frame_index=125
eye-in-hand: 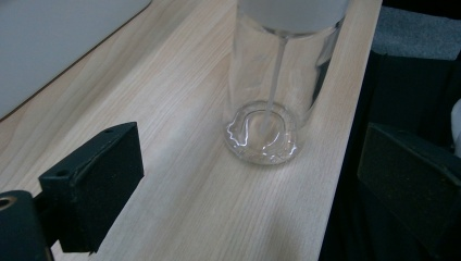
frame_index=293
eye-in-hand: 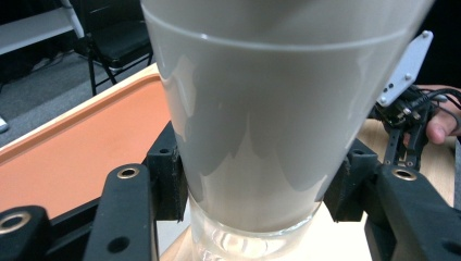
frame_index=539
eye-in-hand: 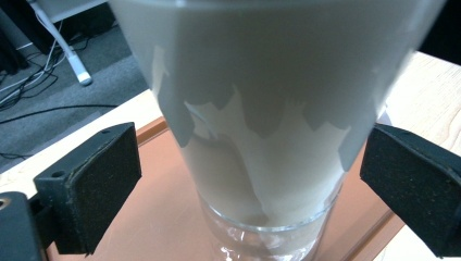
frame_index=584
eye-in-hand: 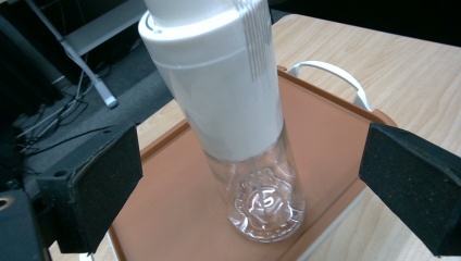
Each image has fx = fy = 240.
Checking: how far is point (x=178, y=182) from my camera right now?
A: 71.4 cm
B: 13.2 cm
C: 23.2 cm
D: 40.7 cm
C
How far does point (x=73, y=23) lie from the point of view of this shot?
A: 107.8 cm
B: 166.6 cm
B
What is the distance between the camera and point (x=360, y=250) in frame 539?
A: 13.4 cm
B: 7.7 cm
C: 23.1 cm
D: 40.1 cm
A
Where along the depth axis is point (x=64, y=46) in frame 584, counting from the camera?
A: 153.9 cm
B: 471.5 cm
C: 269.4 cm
A
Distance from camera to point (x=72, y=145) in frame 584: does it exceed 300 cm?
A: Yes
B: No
B
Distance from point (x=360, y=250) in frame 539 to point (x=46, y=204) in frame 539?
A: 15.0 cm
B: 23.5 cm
A
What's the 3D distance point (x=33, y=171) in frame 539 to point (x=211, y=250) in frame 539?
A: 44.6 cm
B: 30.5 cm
B
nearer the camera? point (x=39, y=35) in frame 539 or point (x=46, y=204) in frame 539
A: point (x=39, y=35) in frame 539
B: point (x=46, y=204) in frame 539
B
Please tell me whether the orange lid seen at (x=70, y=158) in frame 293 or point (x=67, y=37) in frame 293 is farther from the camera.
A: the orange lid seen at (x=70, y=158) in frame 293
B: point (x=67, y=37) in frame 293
B
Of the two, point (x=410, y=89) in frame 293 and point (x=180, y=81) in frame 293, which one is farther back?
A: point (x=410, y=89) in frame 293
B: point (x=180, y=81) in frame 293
A
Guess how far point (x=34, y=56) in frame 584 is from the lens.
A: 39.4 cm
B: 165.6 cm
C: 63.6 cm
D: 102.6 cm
B
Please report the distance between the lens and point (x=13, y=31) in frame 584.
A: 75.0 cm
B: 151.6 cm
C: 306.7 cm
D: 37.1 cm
B
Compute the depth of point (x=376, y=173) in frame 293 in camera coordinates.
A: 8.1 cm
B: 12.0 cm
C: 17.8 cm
A
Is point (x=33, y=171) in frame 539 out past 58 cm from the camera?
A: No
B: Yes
A
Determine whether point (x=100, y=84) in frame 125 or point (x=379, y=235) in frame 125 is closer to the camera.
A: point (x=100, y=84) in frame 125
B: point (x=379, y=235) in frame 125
B
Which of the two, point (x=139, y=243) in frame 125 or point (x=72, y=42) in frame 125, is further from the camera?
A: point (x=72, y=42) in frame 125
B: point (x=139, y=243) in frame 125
A
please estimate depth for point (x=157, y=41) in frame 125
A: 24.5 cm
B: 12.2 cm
A
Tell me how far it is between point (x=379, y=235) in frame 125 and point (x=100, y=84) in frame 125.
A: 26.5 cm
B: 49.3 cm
A
